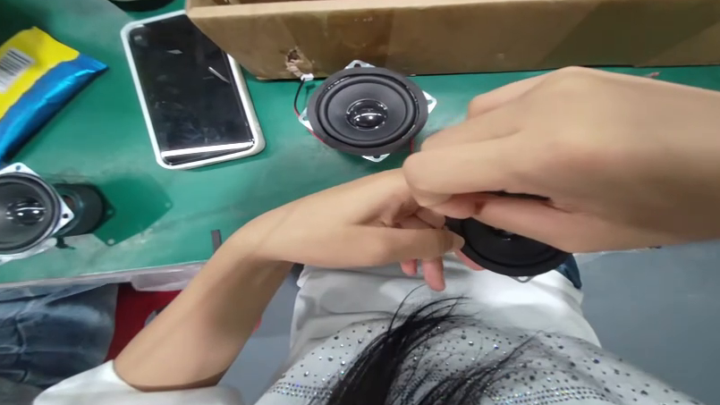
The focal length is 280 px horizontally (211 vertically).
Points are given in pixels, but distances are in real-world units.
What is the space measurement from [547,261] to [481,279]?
0.143 metres

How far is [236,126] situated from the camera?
0.634ft

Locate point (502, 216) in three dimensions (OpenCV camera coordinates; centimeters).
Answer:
(5.4, 0.7, 10.3)

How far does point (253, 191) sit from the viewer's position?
207 millimetres

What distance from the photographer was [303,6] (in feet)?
0.395

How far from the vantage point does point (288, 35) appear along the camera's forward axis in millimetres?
139

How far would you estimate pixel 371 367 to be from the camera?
0.647 feet

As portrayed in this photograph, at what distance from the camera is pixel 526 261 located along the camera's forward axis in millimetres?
149

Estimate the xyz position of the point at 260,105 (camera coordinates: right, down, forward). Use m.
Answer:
(-0.072, -0.094, 0.202)

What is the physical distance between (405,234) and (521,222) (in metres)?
0.049

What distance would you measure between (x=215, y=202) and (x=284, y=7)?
0.164 m

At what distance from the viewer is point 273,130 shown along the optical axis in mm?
202

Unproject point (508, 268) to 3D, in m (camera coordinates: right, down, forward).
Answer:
(0.081, 0.047, 0.150)

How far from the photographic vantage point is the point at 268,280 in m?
0.174

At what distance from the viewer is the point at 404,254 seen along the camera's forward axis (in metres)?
0.128

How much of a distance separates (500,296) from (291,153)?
10.05 inches

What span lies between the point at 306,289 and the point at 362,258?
9.81 inches
